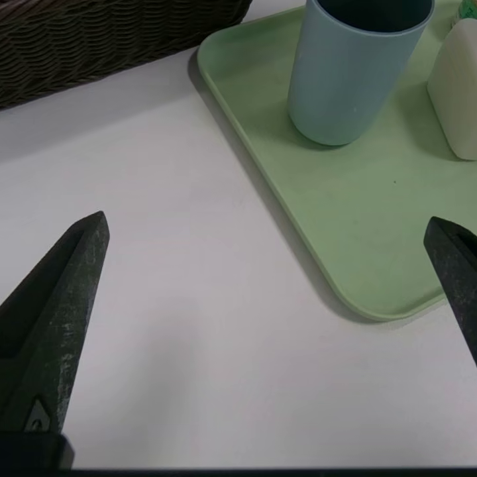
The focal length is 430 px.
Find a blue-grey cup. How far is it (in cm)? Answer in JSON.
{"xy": [360, 34], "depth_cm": 22.3}
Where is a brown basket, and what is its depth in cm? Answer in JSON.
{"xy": [12, 50], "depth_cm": 26.9}
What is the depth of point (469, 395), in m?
0.246
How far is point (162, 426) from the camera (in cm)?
23.3
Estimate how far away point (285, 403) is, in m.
0.241
